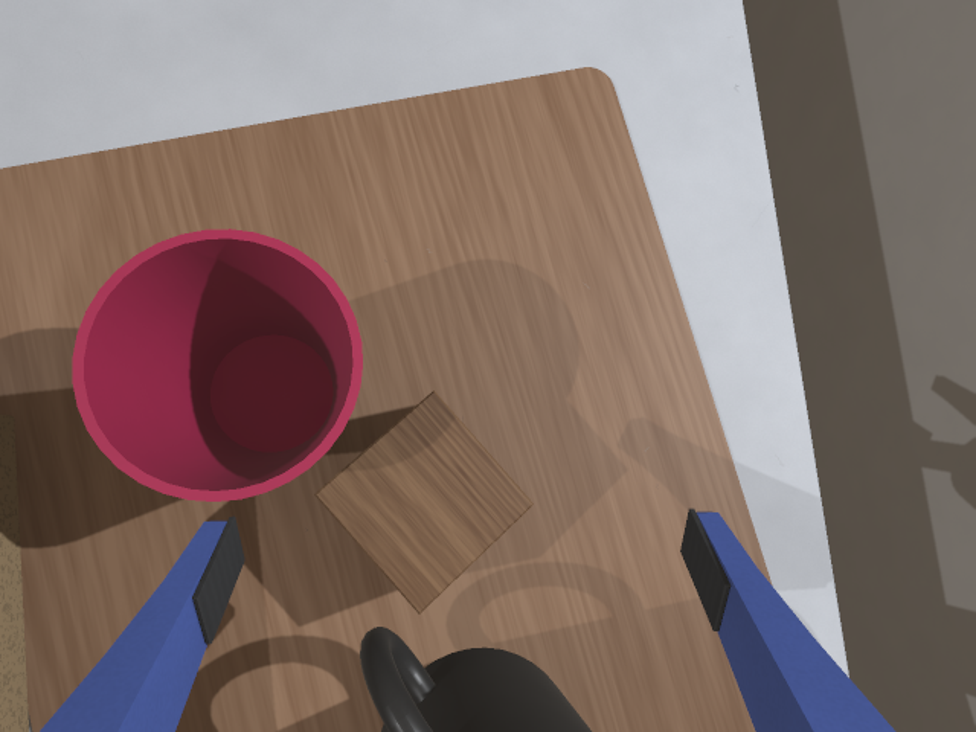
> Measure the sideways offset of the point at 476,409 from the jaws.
Maybe 5 millimetres right.
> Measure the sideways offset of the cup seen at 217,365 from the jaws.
Maybe 103 millimetres left.
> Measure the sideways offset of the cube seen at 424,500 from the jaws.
Maybe 15 millimetres left.
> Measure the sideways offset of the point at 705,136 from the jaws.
Maybe 126 millimetres right.
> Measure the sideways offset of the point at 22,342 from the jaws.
Maybe 181 millimetres left.
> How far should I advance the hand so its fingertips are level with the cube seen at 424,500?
The cube seen at 424,500 is 72 millimetres ahead.
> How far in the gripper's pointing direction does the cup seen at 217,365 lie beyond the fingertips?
Roughly 136 millimetres ahead of the tips.
